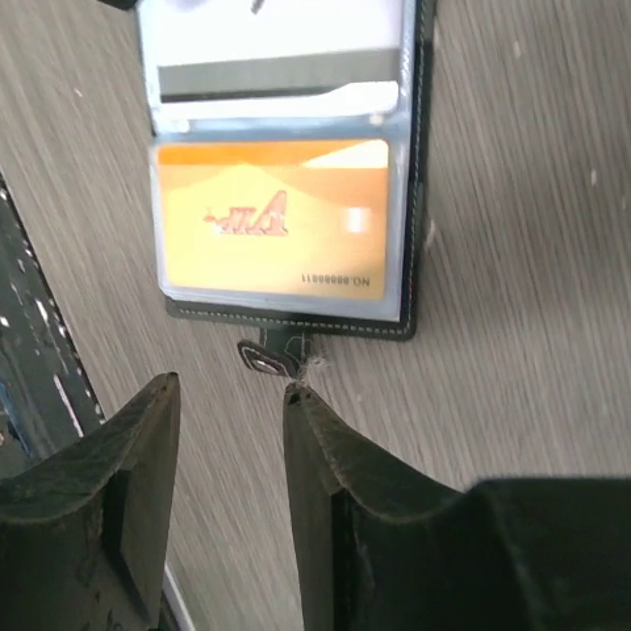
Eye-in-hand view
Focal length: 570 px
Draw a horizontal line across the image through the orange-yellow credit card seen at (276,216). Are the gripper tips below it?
Yes.
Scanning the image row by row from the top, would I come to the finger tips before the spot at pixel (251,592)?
Yes.
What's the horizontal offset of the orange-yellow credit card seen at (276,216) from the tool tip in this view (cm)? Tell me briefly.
Maybe 1.6 centimeters right.
